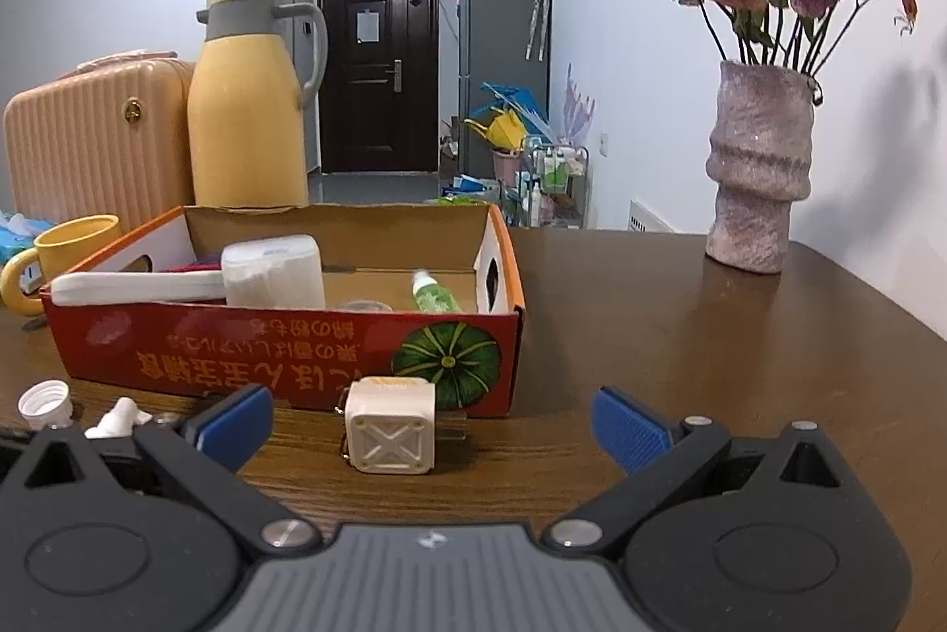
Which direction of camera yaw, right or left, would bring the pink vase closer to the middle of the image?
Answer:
Right.
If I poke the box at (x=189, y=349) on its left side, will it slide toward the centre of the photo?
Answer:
Yes.
